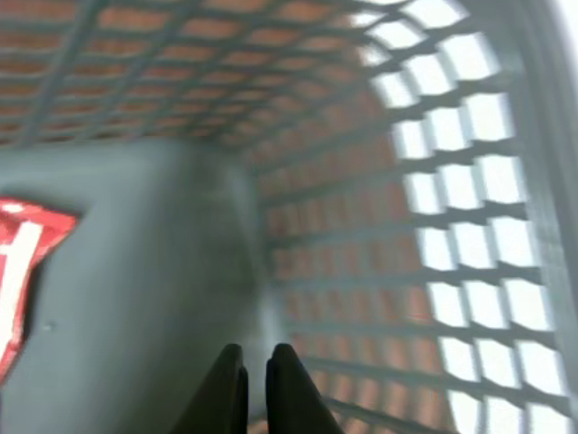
Which one is farther, camera-wise: the point at <265, 294> or the point at <567, 235>?
Answer: the point at <265, 294>
What depth does the camera see the point at <557, 322> at?
Answer: 248mm
Who's farther from the camera here, the point at <553, 129> or the point at <15, 33>?
Answer: the point at <553, 129>
What depth does the camera see the point at <428, 322> at?
Answer: 300mm
How far off is the point at <434, 340> from whoever took this picture?
Answer: 298mm
